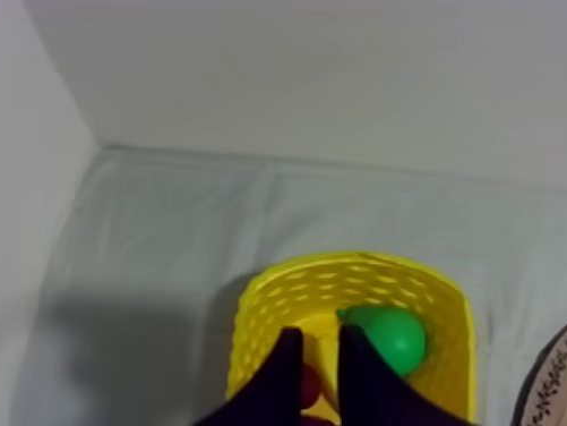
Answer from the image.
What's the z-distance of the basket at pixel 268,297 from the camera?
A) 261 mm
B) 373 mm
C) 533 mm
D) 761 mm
B) 373 mm
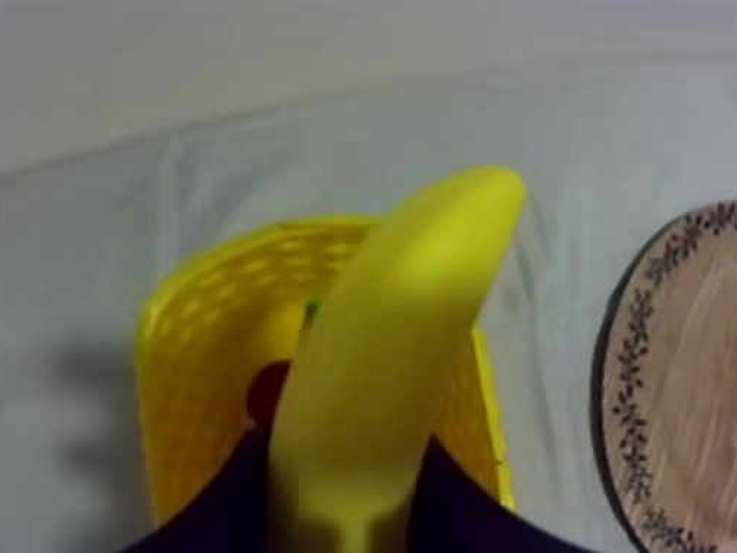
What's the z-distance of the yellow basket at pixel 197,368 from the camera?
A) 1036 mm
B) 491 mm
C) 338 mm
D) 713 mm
C) 338 mm
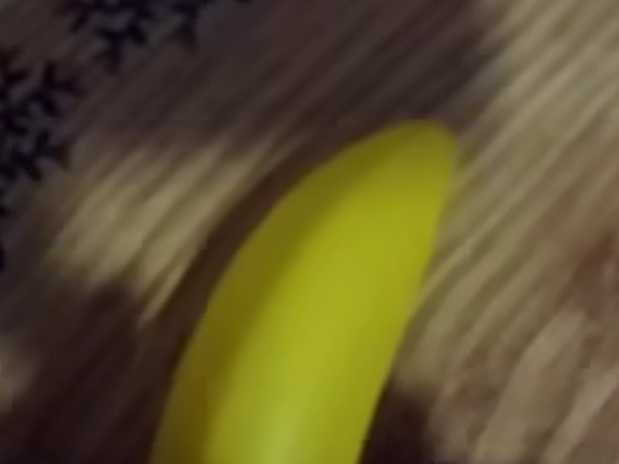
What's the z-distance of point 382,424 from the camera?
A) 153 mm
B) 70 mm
A) 153 mm
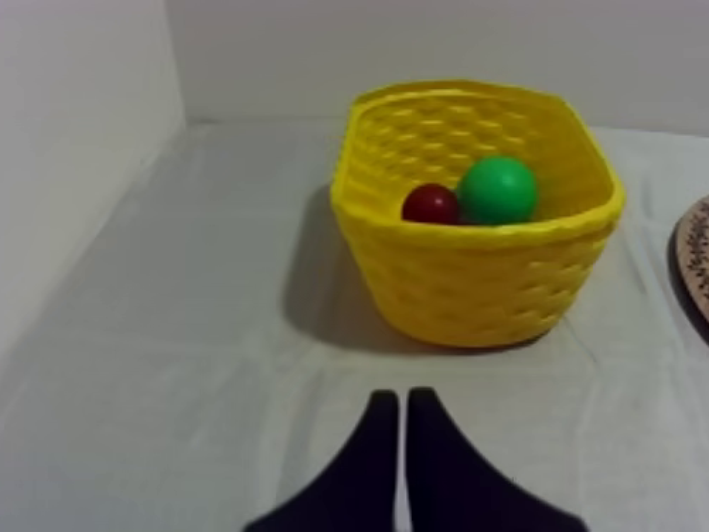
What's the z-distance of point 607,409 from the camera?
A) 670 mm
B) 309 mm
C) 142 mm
B) 309 mm
